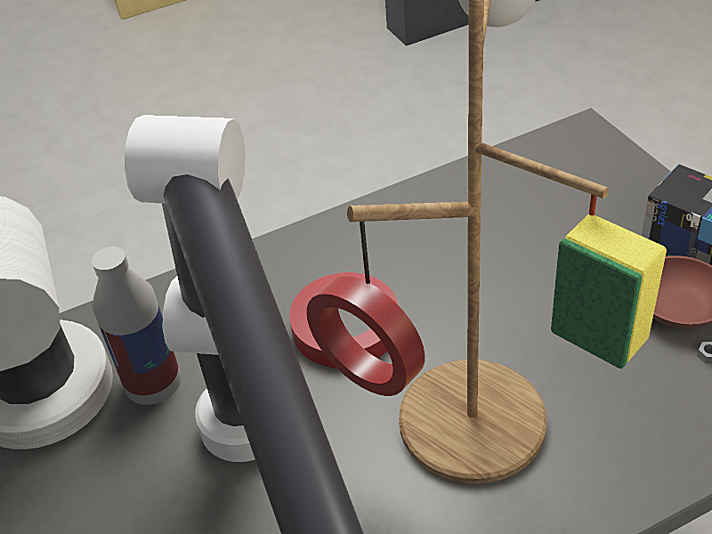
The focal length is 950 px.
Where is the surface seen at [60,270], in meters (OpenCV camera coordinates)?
(-0.671, 0.007, 2.169)

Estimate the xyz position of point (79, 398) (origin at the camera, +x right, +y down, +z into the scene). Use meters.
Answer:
(-0.267, 0.127, 0.919)

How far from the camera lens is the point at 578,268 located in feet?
2.05

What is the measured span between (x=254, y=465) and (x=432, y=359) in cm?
20.9

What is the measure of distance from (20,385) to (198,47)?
2070mm

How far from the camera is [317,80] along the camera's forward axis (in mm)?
2643

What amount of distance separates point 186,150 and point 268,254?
0.42 meters

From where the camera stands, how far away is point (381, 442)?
89.7 cm

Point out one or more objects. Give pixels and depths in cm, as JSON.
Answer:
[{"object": "sponge", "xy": [606, 289], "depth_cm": 61.9}, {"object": "bottle", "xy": [133, 329], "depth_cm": 87.7}, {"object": "bowl", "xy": [684, 293], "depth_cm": 99.7}]

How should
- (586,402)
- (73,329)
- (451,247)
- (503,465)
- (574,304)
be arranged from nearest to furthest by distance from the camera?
(574,304), (503,465), (586,402), (73,329), (451,247)

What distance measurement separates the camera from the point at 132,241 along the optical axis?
2220 mm

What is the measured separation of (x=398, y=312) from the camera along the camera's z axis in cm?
72.0

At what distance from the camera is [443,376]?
93.0cm

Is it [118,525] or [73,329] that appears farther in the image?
[73,329]

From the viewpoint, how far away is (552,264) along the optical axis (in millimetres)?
1048

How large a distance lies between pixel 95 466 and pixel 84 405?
0.200ft

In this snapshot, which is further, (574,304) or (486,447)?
(486,447)

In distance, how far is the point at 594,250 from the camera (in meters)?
0.62
